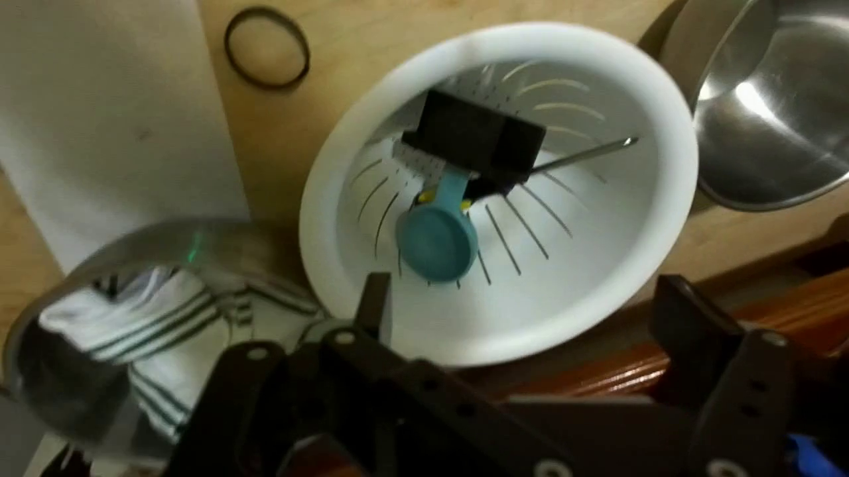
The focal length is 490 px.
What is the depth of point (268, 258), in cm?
37.9
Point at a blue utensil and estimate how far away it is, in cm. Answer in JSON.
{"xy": [434, 230], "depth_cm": 41.0}
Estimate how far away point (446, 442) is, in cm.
7.9
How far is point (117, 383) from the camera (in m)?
0.45
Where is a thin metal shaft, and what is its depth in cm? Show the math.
Location: (614, 146)
Endpoints: (530, 172), (638, 139)
Span in the image = √((638 − 530)² + (172 − 139)²) = 113 px
Physical span ≈ 8.1 cm
Depth = focal length × physical span ÷ span in the image = 490 × 8.1 ÷ 113 = 35.1 cm
